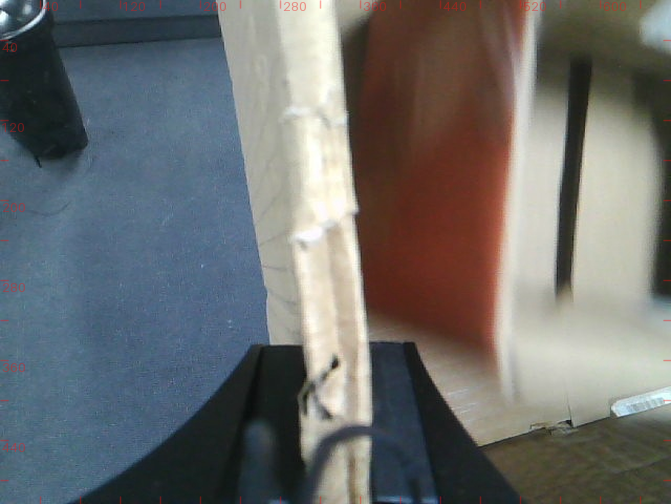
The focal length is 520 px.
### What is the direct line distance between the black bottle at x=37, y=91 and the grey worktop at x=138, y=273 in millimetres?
211mm

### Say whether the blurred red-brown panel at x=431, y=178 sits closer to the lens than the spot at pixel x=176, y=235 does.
Yes

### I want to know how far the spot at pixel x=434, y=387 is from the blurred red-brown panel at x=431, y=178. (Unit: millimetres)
107mm

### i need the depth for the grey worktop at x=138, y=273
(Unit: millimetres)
551mm

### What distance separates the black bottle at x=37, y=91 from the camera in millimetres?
533mm

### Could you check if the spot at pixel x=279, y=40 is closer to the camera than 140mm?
Yes

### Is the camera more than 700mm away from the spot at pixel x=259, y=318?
No

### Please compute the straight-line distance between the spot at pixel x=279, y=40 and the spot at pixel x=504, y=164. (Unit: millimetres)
93mm

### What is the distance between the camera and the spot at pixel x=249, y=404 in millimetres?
87mm

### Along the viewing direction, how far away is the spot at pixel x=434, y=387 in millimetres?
91mm

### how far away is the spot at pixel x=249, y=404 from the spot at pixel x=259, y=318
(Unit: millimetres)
450mm

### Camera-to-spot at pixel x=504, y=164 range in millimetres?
155mm

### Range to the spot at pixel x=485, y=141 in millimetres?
163mm

